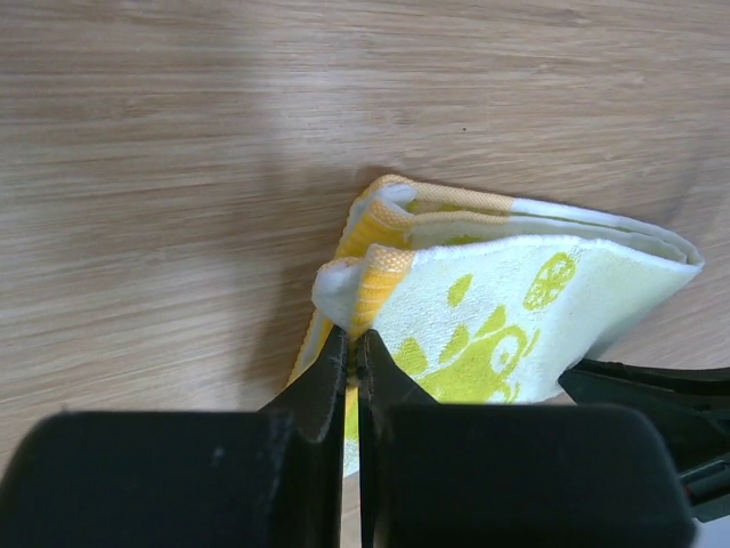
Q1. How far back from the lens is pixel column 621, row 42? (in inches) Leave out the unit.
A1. 7.3

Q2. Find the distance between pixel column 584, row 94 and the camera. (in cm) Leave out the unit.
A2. 19.0

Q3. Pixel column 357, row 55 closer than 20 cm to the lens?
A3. Yep

